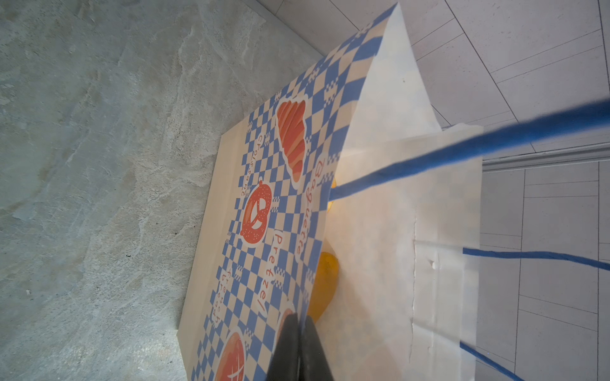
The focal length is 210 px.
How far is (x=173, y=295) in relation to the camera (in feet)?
0.957

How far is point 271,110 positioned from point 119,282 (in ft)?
0.897

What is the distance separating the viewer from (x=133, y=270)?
0.269 metres

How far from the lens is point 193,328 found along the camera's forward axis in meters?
0.224

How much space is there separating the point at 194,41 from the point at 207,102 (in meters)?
0.080

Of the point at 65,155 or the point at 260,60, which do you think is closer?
the point at 65,155

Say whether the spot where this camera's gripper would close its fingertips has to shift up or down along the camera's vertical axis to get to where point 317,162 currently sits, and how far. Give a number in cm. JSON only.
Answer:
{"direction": "up", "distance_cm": 6.5}

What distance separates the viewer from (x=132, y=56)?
0.269m

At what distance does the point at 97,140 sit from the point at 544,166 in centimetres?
103.9

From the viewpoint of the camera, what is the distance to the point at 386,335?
9.70 inches

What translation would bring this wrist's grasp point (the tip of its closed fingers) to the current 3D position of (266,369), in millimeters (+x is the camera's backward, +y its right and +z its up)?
(-8, -16, -29)

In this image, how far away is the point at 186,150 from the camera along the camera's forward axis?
30.1 cm

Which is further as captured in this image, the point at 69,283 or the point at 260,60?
the point at 260,60

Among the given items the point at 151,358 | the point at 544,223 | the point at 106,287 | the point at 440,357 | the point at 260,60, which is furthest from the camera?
the point at 544,223

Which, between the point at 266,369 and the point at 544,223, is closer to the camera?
the point at 266,369

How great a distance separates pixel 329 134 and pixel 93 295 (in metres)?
0.327

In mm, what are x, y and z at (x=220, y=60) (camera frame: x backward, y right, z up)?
(-325, -120, 193)

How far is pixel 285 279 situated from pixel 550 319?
0.866 m

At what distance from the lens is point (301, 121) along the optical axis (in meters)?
0.125

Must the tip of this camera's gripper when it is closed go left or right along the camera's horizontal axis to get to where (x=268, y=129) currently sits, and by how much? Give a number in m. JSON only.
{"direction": "left", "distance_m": 0.024}

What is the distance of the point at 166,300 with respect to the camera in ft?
0.943

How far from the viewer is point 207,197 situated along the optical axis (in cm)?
31.4

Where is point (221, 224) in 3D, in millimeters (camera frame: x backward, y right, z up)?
(-223, -82, -29)

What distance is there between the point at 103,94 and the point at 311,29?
0.358 metres

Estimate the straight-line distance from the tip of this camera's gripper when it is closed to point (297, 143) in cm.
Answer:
8.3

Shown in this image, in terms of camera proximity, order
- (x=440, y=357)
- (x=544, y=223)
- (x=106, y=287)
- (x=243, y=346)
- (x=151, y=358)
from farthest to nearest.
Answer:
(x=544, y=223) → (x=151, y=358) → (x=106, y=287) → (x=440, y=357) → (x=243, y=346)

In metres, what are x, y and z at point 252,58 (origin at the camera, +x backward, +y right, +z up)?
(-0.352, -0.077, 0.212)
